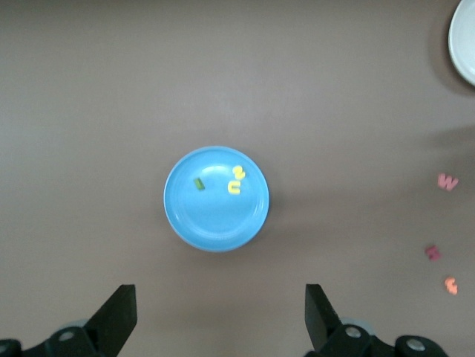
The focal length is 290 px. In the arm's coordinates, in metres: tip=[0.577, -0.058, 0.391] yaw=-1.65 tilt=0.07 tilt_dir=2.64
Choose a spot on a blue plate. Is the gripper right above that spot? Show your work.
Blue plate: at (217, 191)
Where the gripper would land: (240, 183)
Error right in the picture ≈ -0.045 m
Error up in the picture ≈ -0.016 m
Picture right, in the arm's axes = (cos(yaw), sin(yaw)) = (cos(-1.65), sin(-1.65)) = (-0.079, -0.997)
Picture up, in the arm's axes = (-sin(yaw), cos(yaw)) = (0.997, -0.079)
Move = error right · picture right + error up · picture up = -0.045 · (-0.079, -0.997) + (-0.016) · (0.997, -0.079) = (-0.012, 0.046) m
New position = tip + move = (0.577, -0.058) + (-0.012, 0.046) = (0.565, -0.012) m
Distance to move = √((-0.012)² + 0.046²) = 0.048 m
Lined up (within 0.02 m)? 0.048 ≥ 0.02, so no
